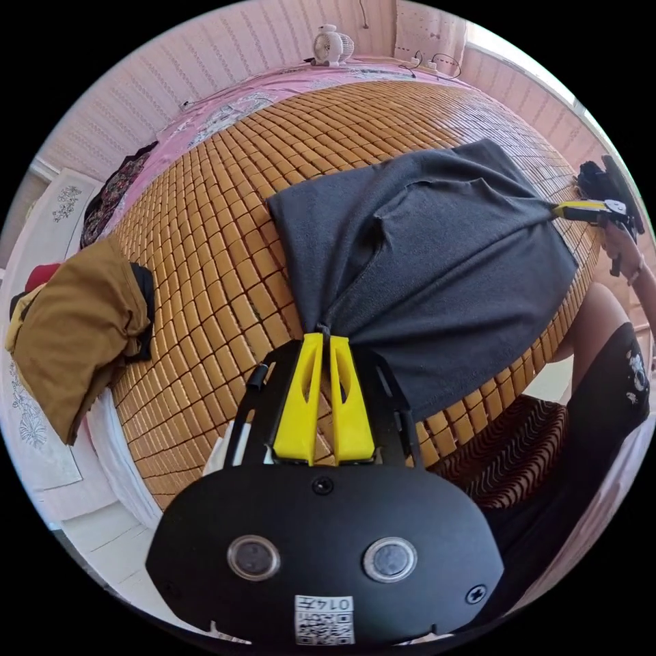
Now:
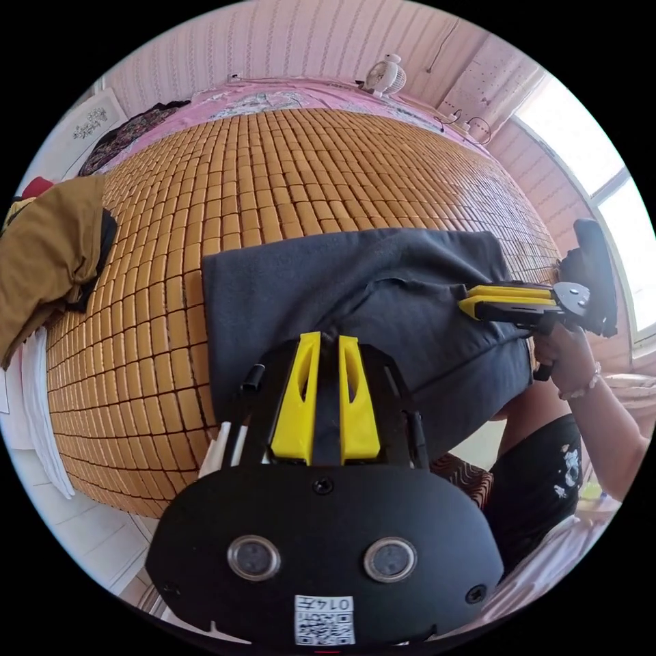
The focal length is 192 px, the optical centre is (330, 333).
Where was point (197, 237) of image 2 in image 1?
[243, 254]
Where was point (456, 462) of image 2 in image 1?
[532, 402]
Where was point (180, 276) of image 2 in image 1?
[244, 294]
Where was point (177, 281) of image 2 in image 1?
[242, 299]
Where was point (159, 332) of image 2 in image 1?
[241, 351]
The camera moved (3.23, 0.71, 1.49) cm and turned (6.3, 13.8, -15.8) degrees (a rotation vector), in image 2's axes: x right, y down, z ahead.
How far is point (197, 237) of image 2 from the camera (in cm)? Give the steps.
In image 1: (243, 254)
Lens distortion: too large to triangulate
Depth ≈ 18.3 cm
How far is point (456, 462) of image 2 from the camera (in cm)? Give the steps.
In image 1: (532, 402)
Lens distortion: too large to triangulate
Depth ≈ 28.2 cm
